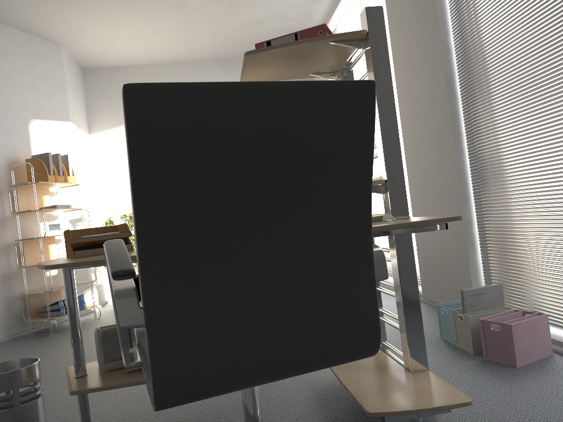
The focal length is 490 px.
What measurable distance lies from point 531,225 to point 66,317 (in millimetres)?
4452

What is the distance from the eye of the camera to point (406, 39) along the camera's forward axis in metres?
3.57

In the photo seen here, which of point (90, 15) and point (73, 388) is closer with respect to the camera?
point (73, 388)

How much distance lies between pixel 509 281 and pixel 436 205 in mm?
801

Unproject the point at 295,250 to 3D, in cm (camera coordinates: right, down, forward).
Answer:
(3, 8, 98)

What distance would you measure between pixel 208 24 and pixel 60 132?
6.54 feet

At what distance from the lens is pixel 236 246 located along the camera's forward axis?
932mm

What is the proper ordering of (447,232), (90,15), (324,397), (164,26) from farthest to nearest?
(164,26) > (90,15) > (447,232) > (324,397)

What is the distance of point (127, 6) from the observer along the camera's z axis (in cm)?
470

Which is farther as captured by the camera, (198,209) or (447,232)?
(447,232)

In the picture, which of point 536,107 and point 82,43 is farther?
point 82,43

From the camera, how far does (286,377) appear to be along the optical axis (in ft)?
3.31

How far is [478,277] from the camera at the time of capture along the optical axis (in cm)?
306

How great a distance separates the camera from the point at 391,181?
6.19 ft

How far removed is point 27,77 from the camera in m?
4.96

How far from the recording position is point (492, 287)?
2.48 meters

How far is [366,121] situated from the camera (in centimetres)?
98

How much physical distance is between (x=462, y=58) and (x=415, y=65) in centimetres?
52

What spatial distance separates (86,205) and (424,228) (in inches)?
196

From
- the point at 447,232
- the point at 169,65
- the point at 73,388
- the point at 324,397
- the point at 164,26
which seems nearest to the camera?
the point at 73,388

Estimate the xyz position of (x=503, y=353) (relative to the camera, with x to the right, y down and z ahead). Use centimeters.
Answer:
(101, 65, 223)

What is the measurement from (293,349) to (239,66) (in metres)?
6.00

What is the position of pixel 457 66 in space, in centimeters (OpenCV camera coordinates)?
(110, -90, 304)
